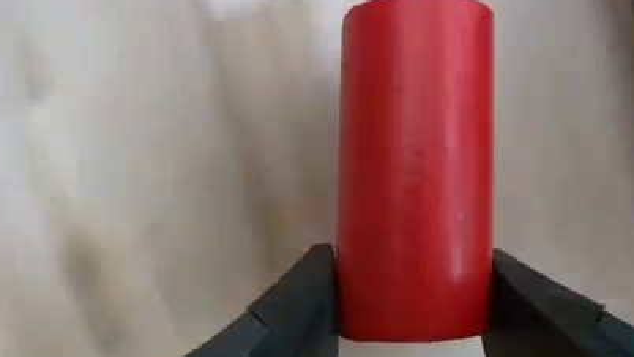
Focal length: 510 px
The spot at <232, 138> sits 120 mm from the camera.
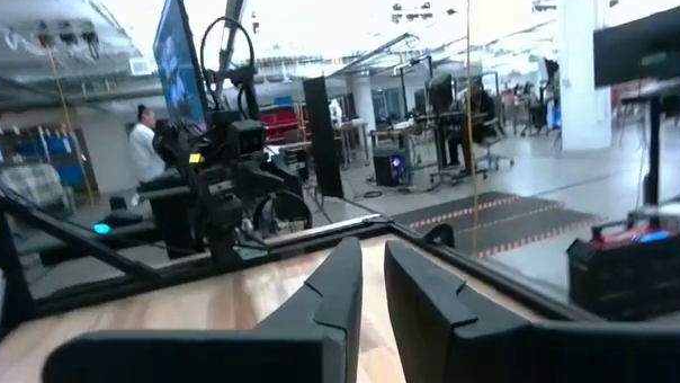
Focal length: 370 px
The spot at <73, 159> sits 4610 mm from the camera.
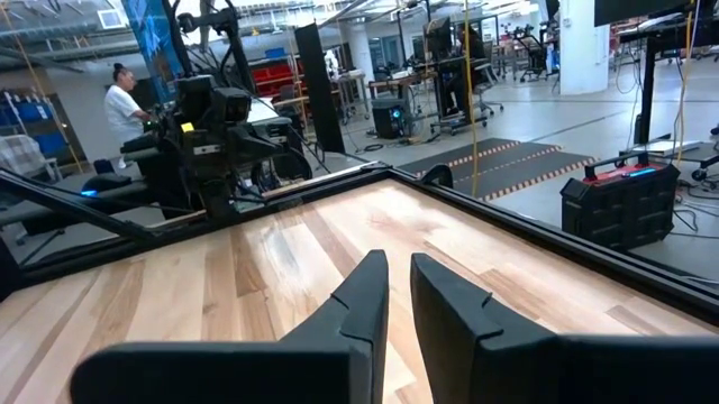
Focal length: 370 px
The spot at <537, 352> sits 42 mm from the camera.
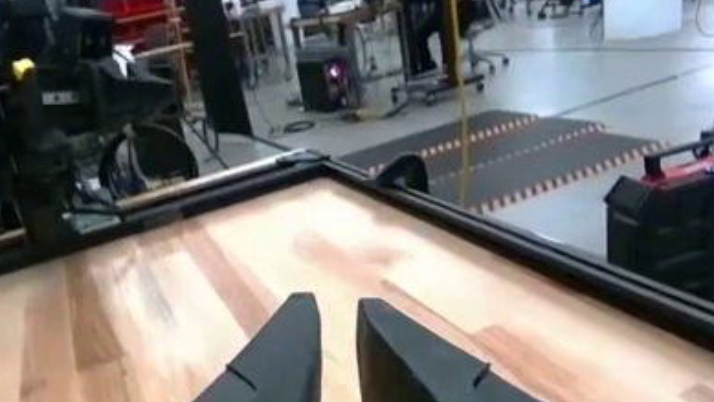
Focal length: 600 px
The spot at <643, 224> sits 1897 mm from the camera.
